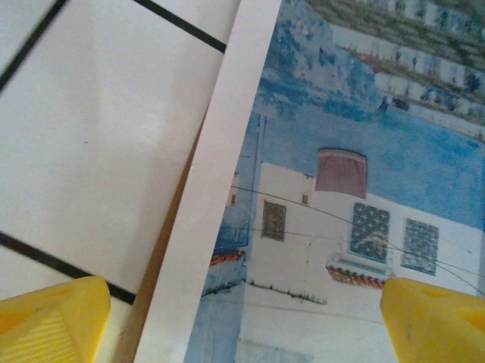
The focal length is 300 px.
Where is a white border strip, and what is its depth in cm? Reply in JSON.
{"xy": [164, 342], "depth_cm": 10.4}
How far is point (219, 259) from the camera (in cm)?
11.0
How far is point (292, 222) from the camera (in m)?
0.117
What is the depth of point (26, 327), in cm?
6.3
